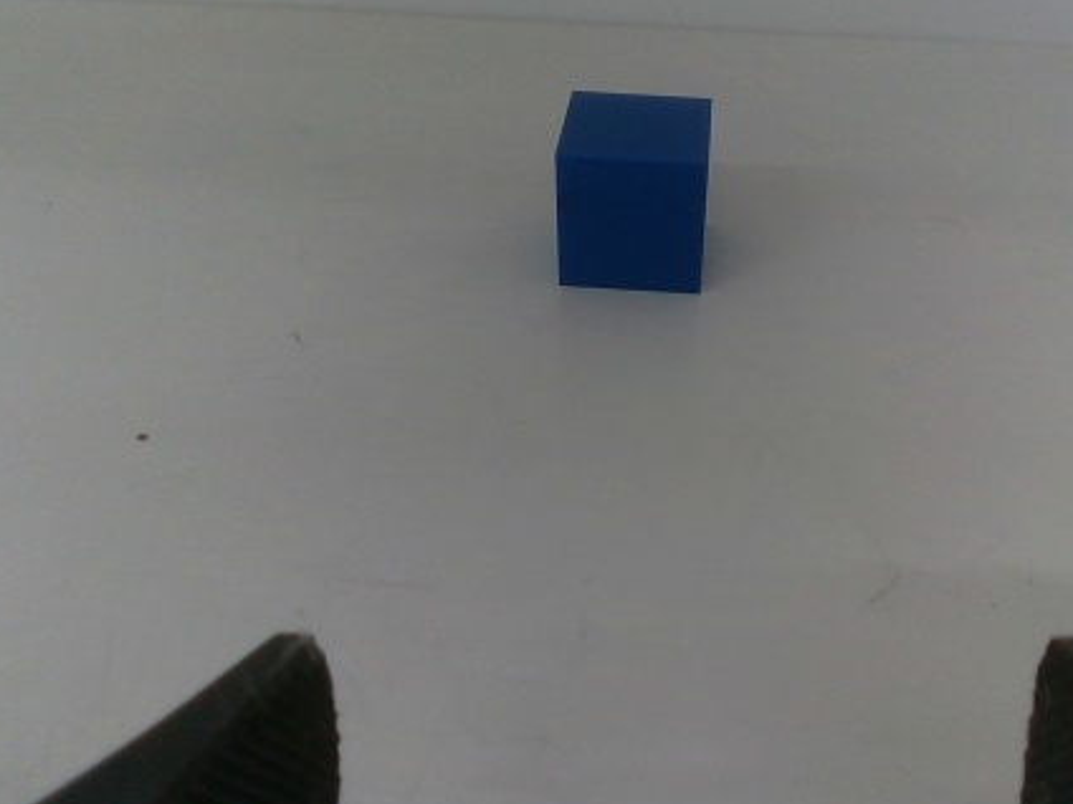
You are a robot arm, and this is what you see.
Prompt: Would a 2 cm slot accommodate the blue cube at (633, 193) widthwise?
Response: no

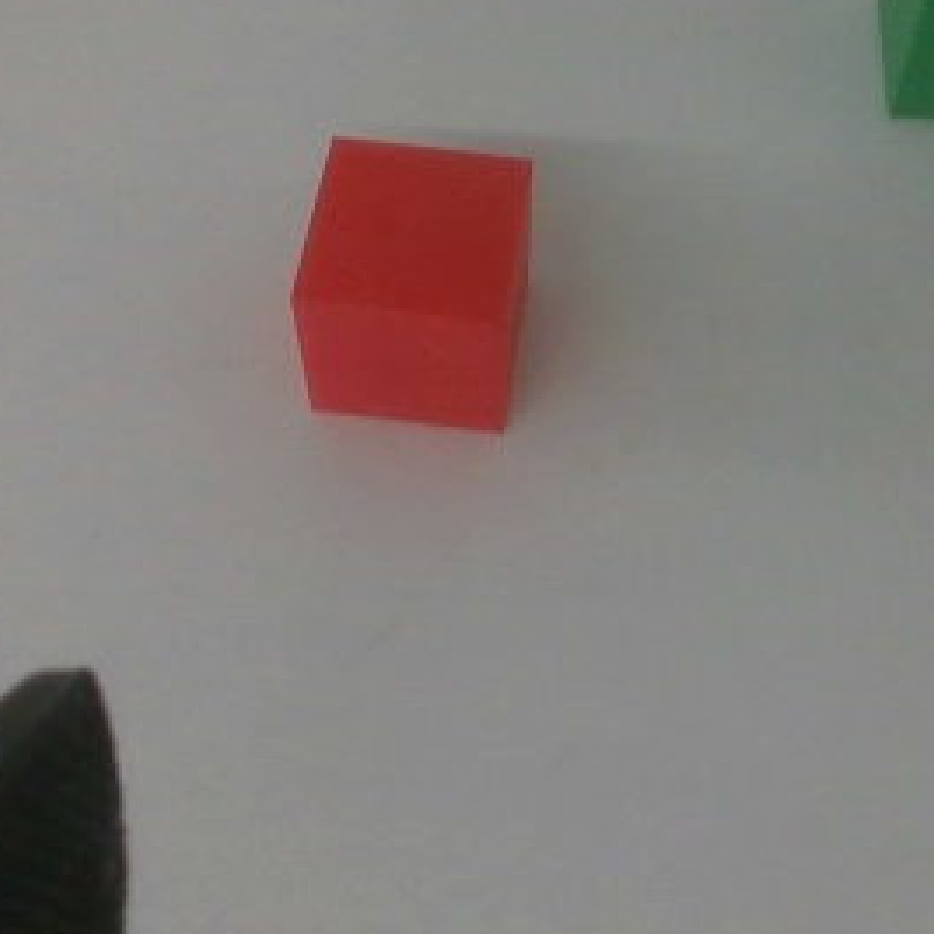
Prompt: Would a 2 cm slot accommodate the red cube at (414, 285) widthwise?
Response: no

